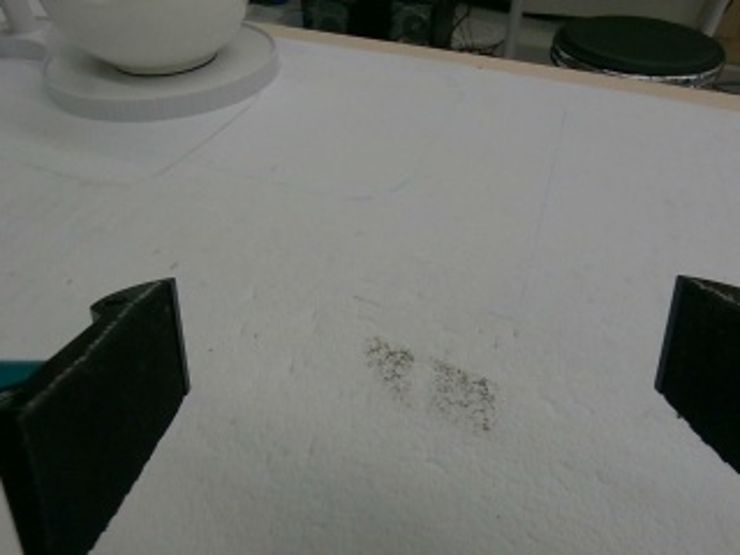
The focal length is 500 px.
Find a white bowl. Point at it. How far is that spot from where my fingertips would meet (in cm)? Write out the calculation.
Where the fingertips would meet: at (406, 315), depth ≈ 11.2 cm
White bowl: at (158, 38), depth ≈ 31.0 cm
Forward = object depth - fingertip depth = 31.0 - 11.2 = 19.8 cm
Right of the fingertips ≈ -13.8 cm
Down from the fingertips ≈ -15.8 cm
Distance = √(forward² + right² + down²) = √(19.8² + (-13.8)² + (-15.8)²) = 28.8 cm
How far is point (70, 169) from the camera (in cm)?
28.1
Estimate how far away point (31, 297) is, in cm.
21.0
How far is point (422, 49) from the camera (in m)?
0.47
